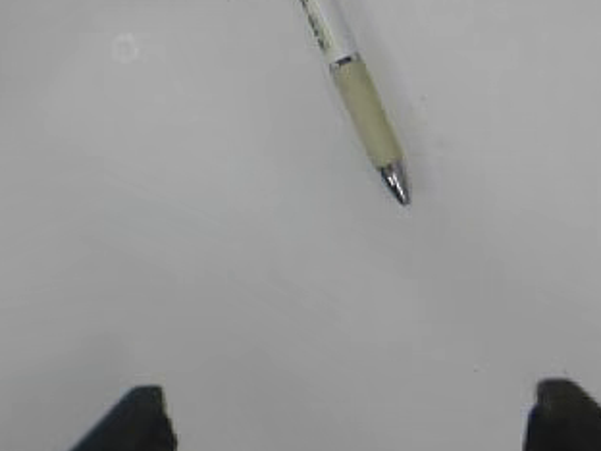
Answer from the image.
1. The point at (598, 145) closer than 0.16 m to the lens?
Nope
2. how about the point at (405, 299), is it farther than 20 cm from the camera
Yep
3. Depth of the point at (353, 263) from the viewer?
I'd say 34.1 cm.
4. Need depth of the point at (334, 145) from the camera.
Estimated at 33.8 cm.
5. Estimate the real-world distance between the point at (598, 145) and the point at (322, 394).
roughly 13.4 cm
